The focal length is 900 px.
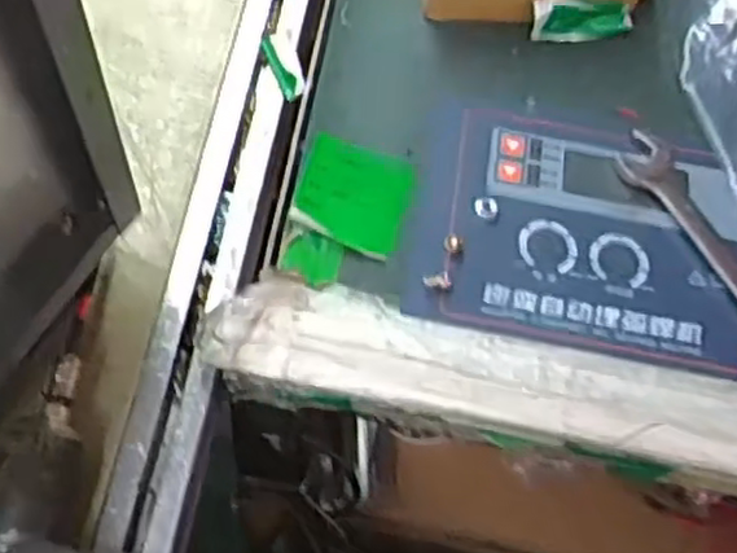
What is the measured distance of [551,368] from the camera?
48.7cm

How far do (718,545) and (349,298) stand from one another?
527 mm

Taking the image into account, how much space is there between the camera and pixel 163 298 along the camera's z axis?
505 mm

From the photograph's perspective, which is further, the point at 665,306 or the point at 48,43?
the point at 665,306

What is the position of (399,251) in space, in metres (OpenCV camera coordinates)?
(0.016, -0.014, 0.502)

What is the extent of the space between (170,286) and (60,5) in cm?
23.0

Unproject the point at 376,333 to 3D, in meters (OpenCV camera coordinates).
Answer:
(0.003, 0.030, 0.481)

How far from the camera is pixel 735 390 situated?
49.5cm

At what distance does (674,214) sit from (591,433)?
140 mm

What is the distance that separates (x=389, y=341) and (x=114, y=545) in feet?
0.58

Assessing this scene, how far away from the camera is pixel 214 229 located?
1.726 feet

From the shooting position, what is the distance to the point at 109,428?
471 millimetres

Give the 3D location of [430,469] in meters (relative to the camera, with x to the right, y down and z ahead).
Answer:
(0.059, 0.188, 0.889)

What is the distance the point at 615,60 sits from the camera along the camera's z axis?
0.57 m

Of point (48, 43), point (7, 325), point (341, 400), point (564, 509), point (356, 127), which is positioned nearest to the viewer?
point (48, 43)

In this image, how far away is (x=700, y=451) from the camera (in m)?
0.48

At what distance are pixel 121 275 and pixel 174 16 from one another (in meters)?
0.18

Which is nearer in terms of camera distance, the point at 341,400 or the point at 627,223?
the point at 341,400

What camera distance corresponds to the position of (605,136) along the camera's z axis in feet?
1.80

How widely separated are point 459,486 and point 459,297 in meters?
0.43

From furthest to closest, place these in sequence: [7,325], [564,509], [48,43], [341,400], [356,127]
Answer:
[564,509] → [356,127] → [341,400] → [7,325] → [48,43]

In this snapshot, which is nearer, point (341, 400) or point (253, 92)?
point (341, 400)

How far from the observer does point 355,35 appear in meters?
0.55
